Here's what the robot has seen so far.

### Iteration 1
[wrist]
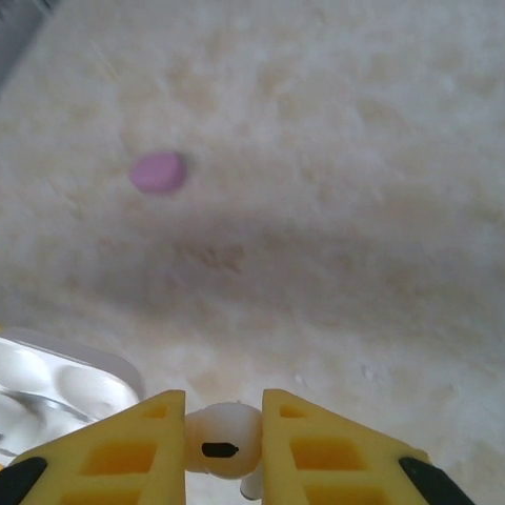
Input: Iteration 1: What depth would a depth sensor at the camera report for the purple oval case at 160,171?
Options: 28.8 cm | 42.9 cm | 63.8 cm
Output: 42.9 cm
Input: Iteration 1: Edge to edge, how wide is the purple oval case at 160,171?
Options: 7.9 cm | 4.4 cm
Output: 4.4 cm

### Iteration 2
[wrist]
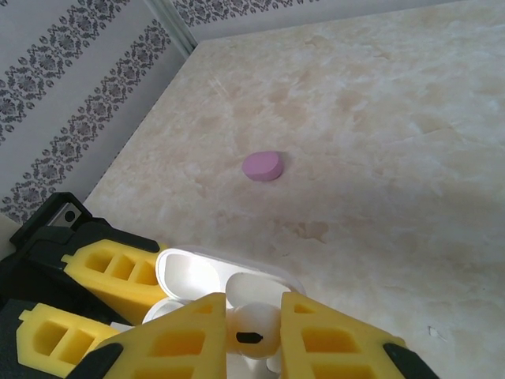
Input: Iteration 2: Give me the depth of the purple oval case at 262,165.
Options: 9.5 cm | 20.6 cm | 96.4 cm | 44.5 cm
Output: 44.5 cm
